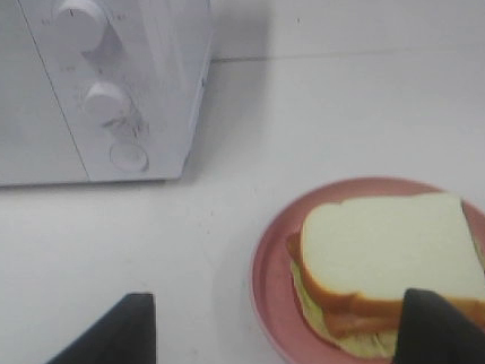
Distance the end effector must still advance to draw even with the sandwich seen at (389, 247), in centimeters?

Roughly 27.7cm.

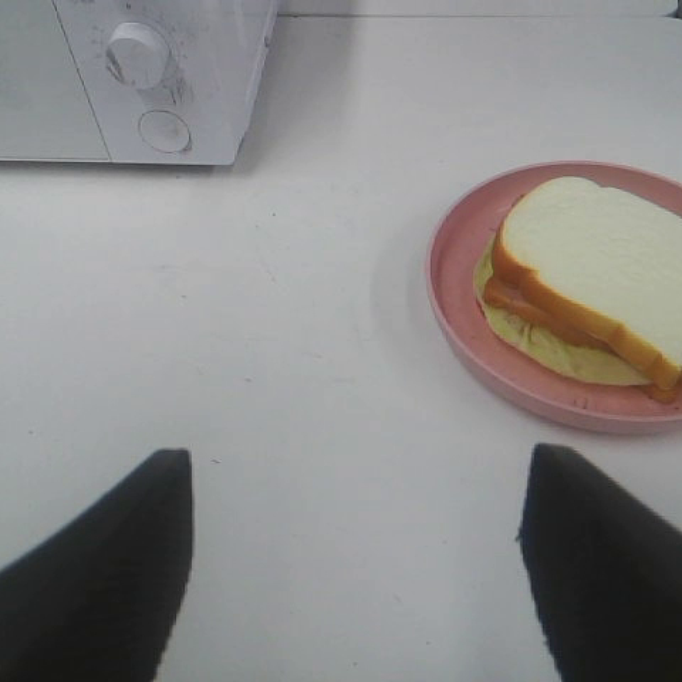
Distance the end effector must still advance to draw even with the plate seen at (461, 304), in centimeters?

Roughly 30.8cm.

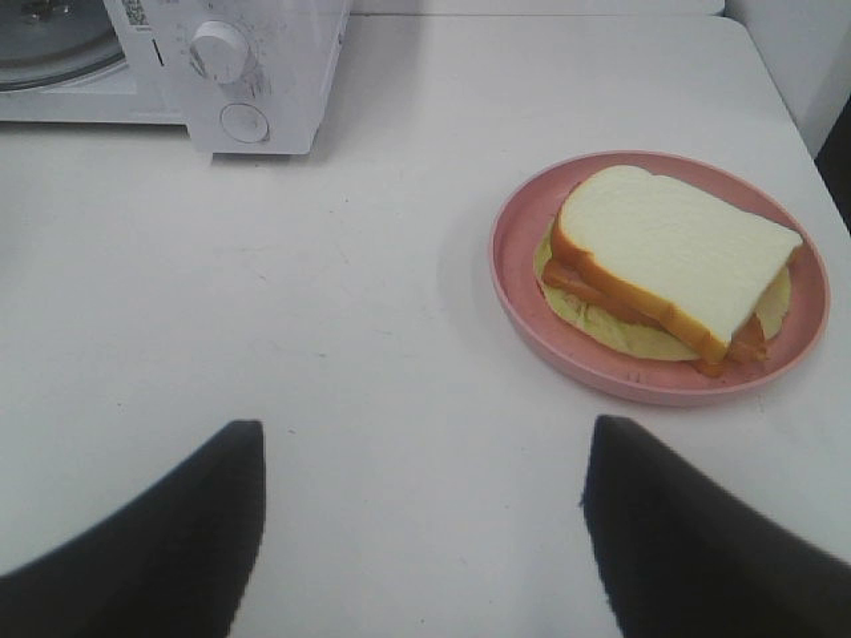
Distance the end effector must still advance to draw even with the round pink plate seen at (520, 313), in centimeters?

Roughly 28.9cm.

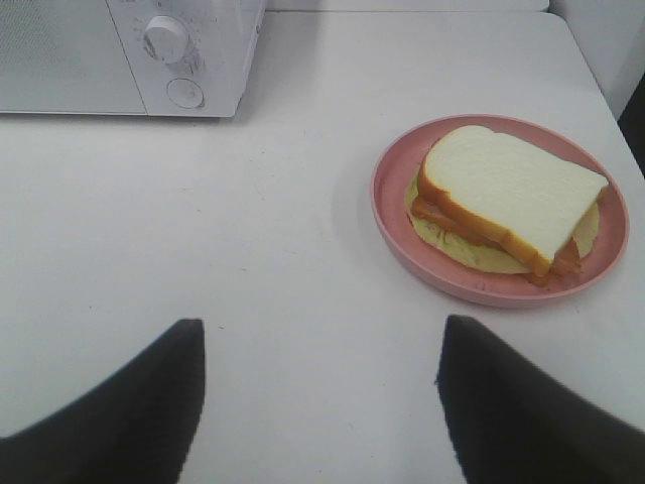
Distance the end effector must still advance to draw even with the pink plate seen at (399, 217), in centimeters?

Roughly 30.6cm.

